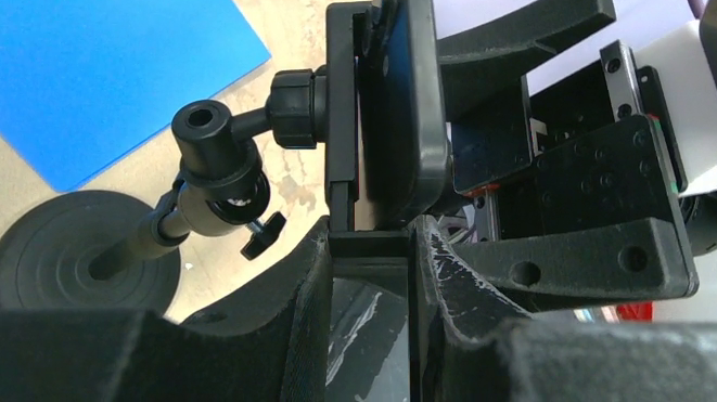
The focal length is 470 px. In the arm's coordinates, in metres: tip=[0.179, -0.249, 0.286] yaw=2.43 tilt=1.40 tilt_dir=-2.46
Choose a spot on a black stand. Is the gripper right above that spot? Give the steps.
Black stand: at (342, 131)
Spot straight below the gripper: (103, 315)
Offset right in the image ≈ -0.021 m (as if seen from straight overhead; perspective puts the point's pixel right of the landing spot)
Offset up in the image ≈ 0.024 m
Image right, in the arm's axes = (cos(yaw), sin(yaw)) = (cos(2.43), sin(2.43)) = (-0.757, 0.653)
Image up, in the arm's axes = (-sin(yaw), cos(yaw)) = (-0.653, -0.757)
Move = offset right · image right + offset up · image up = -0.021 · (-0.757, 0.653) + 0.024 · (-0.653, -0.757) = (0.000, -0.032) m
Target = tip + move = (0.179, -0.249) + (0.000, -0.032) = (0.179, -0.281) m
Distance to move = √(0.000² + (-0.032)²) = 0.032 m
Lined up (within 0.02 m)? 0.032 ≥ 0.02, so no
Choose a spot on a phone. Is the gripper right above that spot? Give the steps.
Phone: at (411, 99)
Spot straight below the gripper: (103, 315)
Offset right in the image ≈ -0.029 m (as if seen from straight overhead; perspective puts the point's pixel right of the landing spot)
Offset up in the image ≈ 0.014 m
Image right, in the arm's axes = (cos(yaw), sin(yaw)) = (cos(2.43), sin(2.43)) = (-0.757, 0.653)
Image up, in the arm's axes = (-sin(yaw), cos(yaw)) = (-0.653, -0.757)
Move = offset right · image right + offset up · image up = -0.029 · (-0.757, 0.653) + 0.014 · (-0.653, -0.757) = (0.013, -0.030) m
Target = tip + move = (0.179, -0.249) + (0.013, -0.030) = (0.192, -0.279) m
Distance to move = √(0.013² + (-0.030)²) = 0.033 m
Lined up (within 0.02 m)? 0.033 ≥ 0.02, so no
